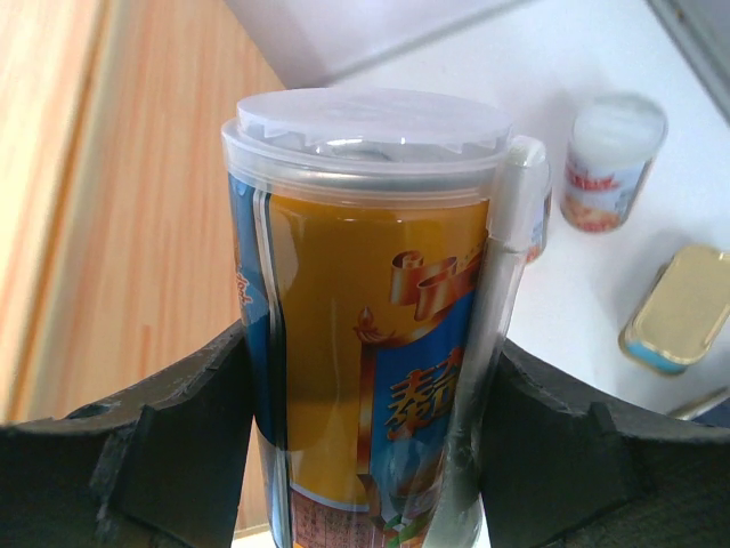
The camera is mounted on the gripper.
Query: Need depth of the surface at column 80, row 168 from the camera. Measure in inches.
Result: Somewhere near 8.0in.
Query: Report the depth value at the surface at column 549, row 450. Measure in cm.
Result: Close to 7.7cm.
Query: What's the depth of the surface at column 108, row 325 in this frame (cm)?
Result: I'd estimate 19.5cm.
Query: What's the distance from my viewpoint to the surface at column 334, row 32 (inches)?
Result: 22.8in.
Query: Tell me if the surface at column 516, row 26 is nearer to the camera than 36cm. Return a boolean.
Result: false
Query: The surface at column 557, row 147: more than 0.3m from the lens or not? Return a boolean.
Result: true
